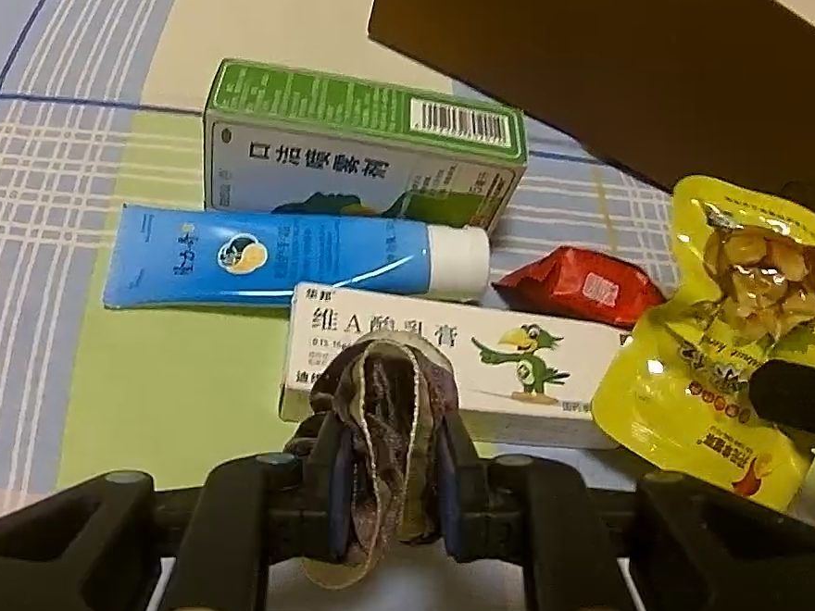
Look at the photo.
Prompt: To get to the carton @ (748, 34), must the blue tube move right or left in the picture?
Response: right

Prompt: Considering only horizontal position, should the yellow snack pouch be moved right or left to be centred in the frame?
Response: left

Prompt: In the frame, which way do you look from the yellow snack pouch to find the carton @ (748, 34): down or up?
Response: up

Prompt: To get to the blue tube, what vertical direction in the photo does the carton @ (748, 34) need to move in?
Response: down

